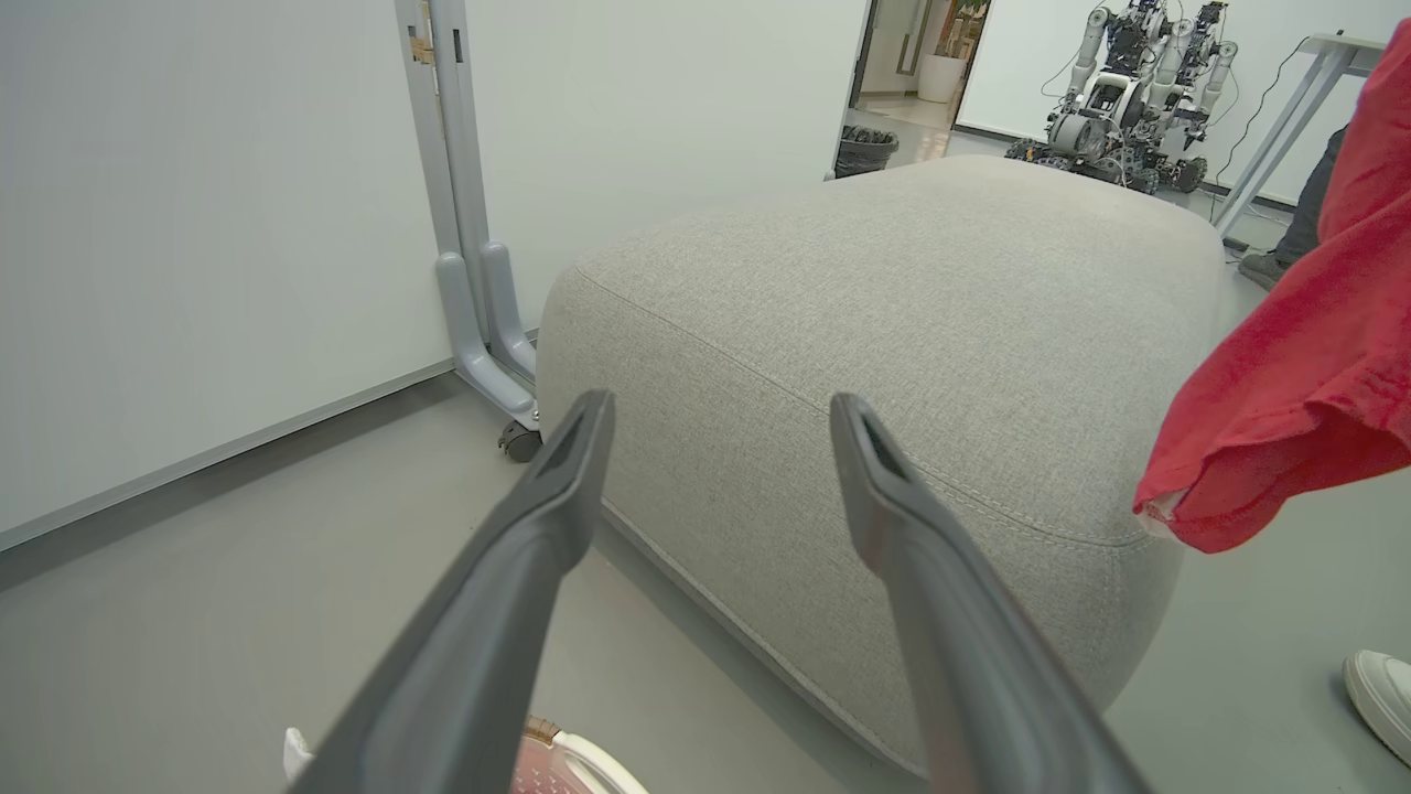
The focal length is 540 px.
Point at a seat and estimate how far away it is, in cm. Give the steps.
Pixel: (904, 288)
Edge pixels: (727, 207), (1165, 608)
Span in pixels = sqrt((1165 - 727)^2 + (608 - 207)^2) = 594 px
Actual span: about 48.9 cm
Distance from the camera = focal length * actual span / span in pixels = 540 * 48.9 / 594 = 44.5 cm
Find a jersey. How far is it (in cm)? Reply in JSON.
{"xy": [1301, 376], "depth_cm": 21.2}
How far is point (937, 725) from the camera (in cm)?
6.4
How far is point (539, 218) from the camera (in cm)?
79.7
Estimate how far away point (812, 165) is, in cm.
129.5
